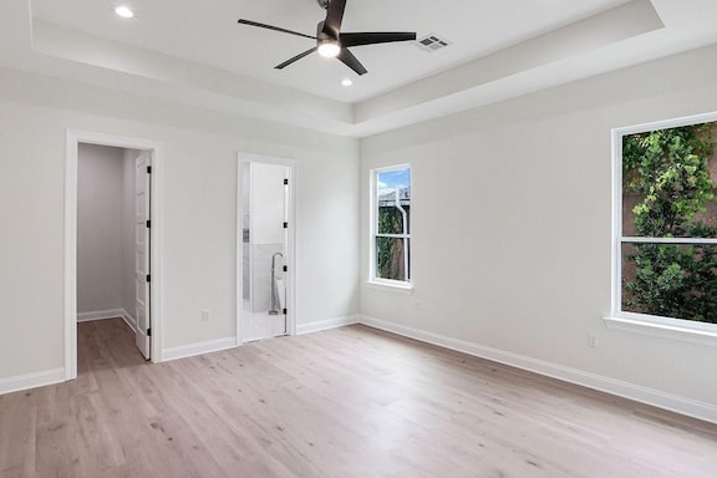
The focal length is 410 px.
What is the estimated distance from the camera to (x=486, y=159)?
14.6 feet

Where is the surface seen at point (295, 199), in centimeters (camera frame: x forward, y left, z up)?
(546, 83, 52)

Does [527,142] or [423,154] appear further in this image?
[423,154]

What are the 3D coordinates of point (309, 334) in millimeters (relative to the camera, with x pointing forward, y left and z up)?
(5511, 653, -1272)

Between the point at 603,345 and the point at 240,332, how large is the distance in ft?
12.6

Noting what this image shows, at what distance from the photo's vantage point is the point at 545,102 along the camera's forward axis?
3.91 meters

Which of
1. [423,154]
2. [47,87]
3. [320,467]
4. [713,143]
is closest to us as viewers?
[320,467]

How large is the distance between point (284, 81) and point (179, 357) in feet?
10.6

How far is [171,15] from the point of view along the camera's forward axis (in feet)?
10.2

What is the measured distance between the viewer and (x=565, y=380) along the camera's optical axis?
3.79 meters

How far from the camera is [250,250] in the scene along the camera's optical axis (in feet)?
22.5

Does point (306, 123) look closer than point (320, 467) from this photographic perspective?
No

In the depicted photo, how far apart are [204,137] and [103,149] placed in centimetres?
290

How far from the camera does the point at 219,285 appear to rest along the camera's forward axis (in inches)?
190

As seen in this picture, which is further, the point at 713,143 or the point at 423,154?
the point at 423,154

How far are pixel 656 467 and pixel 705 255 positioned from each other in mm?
1668

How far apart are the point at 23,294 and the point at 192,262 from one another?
147 centimetres

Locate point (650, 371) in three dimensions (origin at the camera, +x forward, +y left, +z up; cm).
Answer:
(327, -236, -107)

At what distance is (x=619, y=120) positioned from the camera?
342cm

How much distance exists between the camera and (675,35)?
2.81 metres

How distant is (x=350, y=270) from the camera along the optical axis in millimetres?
6080

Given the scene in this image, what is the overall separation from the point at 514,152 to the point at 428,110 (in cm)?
110

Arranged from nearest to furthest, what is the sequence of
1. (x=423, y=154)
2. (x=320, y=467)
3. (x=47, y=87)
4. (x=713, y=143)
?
(x=320, y=467)
(x=713, y=143)
(x=47, y=87)
(x=423, y=154)
